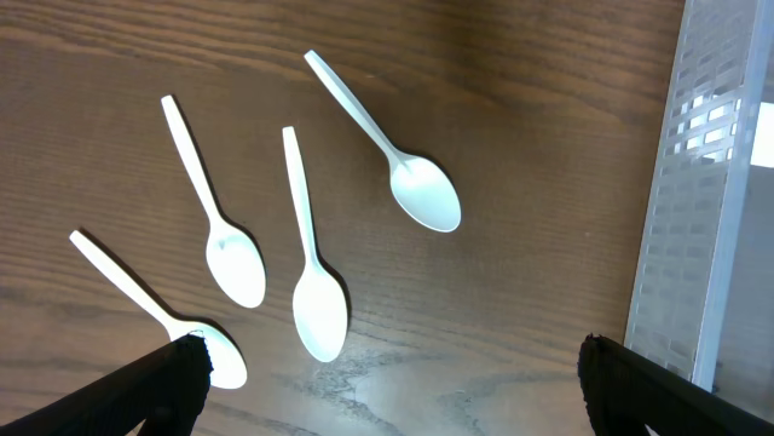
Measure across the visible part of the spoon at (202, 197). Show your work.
Physical size: about 13.8 cm
Edges: (173, 138), (256, 305)
Size in pixels = sqrt((256 - 173)^2 + (305 - 138)^2) = 186 px
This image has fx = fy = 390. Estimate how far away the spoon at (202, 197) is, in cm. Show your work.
Depth = focal length * physical size / size in pixels = 390 * 13.8 / 186 = 28.9 cm
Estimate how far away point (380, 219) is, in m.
0.284
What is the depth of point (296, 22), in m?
0.290
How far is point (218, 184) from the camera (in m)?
0.288
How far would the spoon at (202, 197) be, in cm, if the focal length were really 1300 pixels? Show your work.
Depth = focal length * physical size / size in pixels = 1300 * 13.8 / 186 = 96.5 cm
